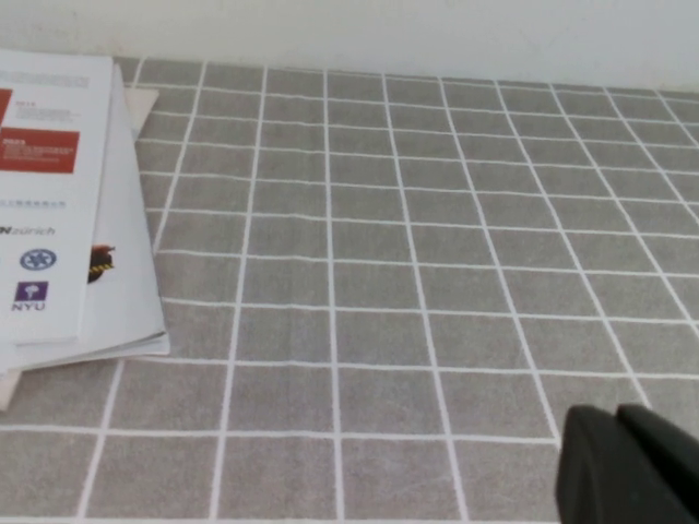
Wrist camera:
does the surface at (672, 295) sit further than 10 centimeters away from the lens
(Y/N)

Y.

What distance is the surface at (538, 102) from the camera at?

17.4 inches.

